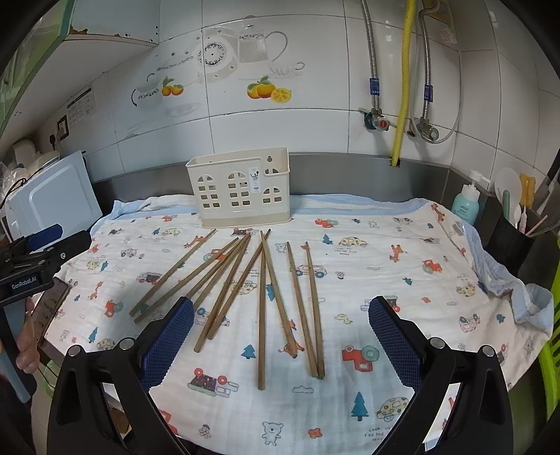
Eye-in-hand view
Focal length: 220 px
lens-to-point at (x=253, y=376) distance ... 20 cm
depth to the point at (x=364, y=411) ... 15 cm
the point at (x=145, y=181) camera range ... 52 cm
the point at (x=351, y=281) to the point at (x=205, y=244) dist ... 27 cm
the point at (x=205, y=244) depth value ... 40 cm
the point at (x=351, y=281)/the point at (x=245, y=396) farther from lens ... the point at (x=351, y=281)
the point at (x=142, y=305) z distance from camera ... 28 cm
